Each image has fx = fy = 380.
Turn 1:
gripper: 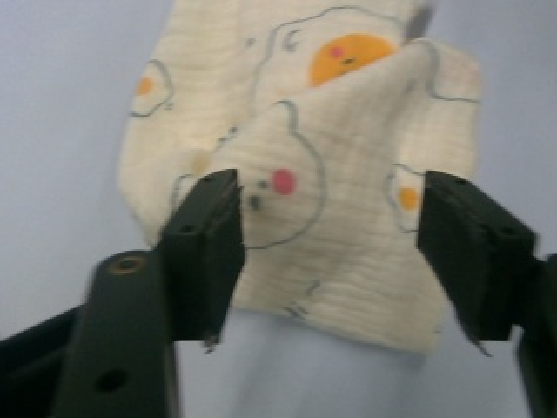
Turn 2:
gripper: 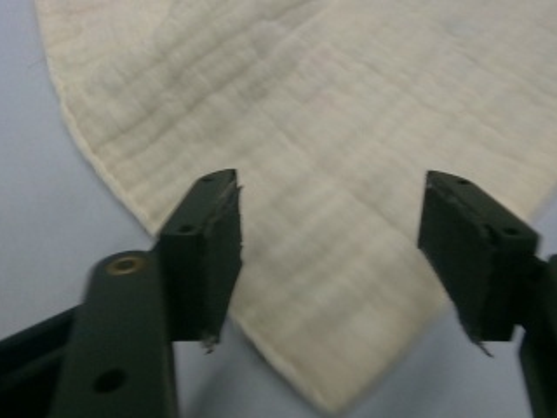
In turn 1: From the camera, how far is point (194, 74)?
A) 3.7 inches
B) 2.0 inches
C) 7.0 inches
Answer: C
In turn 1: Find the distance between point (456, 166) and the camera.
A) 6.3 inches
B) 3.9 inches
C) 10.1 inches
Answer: A
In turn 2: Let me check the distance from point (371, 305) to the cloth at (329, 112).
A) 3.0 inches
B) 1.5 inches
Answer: A
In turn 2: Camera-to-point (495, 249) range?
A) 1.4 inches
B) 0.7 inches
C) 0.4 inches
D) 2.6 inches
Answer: D
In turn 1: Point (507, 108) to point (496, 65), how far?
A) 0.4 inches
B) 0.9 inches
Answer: B
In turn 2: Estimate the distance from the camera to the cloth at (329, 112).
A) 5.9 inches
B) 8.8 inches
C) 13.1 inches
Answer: A
